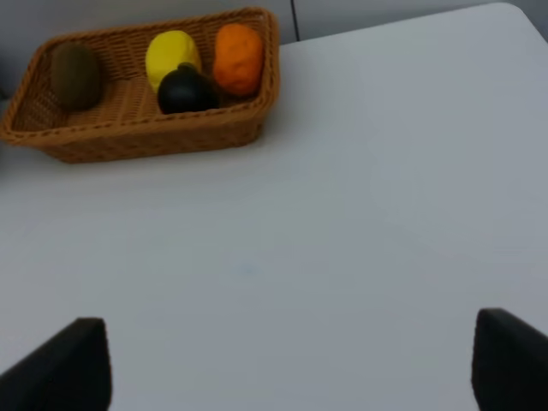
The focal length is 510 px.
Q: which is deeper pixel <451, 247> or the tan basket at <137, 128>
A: Out of pixel <451, 247> and the tan basket at <137, 128>, the one further from the camera is the tan basket at <137, 128>.
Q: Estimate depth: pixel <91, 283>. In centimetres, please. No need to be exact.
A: The camera is separated from pixel <91, 283> by 48 centimetres.
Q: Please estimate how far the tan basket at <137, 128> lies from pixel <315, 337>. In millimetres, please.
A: The estimated distance from pixel <315, 337> to the tan basket at <137, 128> is 271 millimetres.
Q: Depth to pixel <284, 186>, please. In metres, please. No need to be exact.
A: From where the picture was taken, pixel <284, 186> is about 0.52 metres away.
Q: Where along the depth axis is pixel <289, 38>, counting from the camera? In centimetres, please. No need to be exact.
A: The z-distance from the camera to pixel <289, 38> is 72 centimetres.
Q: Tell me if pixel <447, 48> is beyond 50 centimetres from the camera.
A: yes
